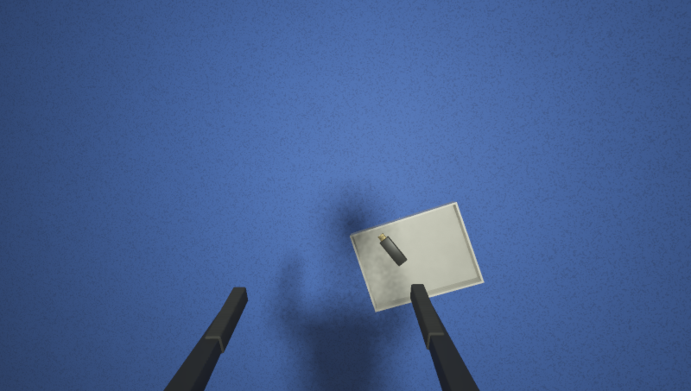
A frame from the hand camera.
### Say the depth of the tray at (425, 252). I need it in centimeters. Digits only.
33

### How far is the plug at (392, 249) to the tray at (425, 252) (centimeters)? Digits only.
4

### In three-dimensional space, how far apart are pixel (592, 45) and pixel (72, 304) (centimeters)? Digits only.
77

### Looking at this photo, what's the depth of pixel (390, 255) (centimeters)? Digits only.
33

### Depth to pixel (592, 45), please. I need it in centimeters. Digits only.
30

